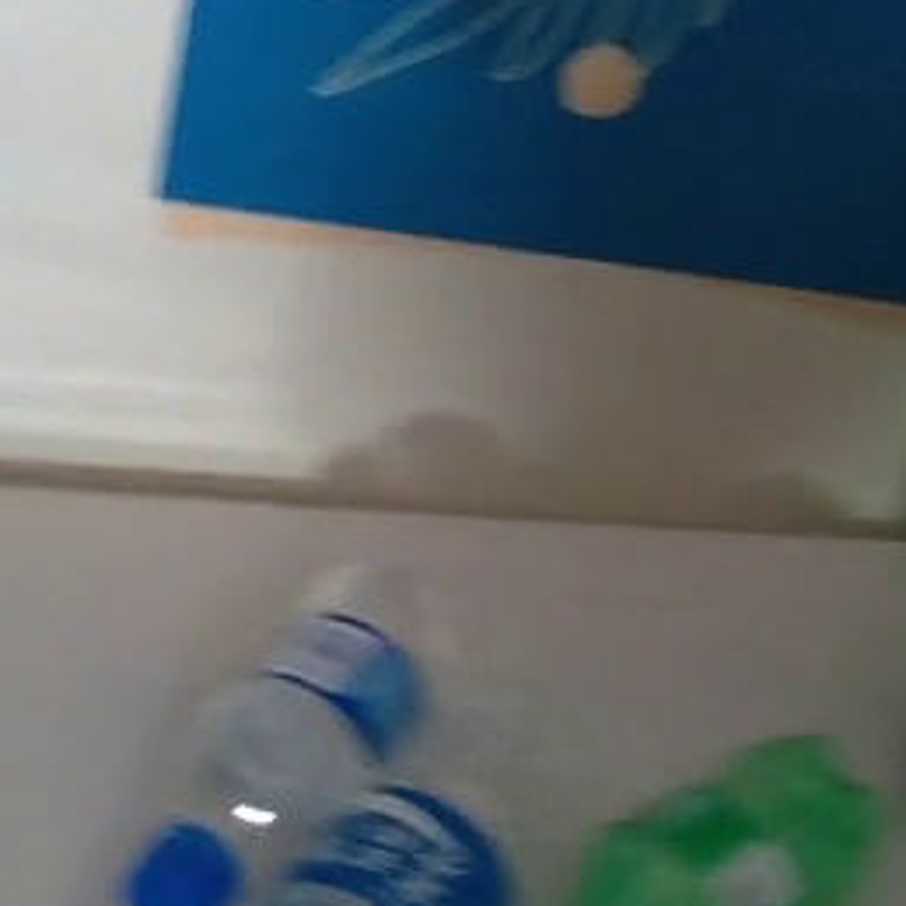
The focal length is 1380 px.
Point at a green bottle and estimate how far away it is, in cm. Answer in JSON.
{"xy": [697, 890], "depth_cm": 39.4}
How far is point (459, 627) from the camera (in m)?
0.568
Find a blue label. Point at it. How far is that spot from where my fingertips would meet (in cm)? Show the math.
Where the fingertips would meet: pixel (577, 797), depth ≈ 9.4 cm
Blue label: pixel (330, 655), depth ≈ 44.4 cm
Forward = object depth − fingertip depth = 44.4 − 9.4 = 35.0 cm
Right of the fingertips ≈ -7.4 cm
Down from the fingertips ≈ 8.5 cm
Straight-line distance = √(forward² + right² + down²) = √(35.0² + (-7.4)² + 8.5²) = 36.8 cm
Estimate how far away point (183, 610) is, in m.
0.533
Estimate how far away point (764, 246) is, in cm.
70.0
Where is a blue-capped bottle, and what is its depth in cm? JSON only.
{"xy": [292, 739], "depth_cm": 41.8}
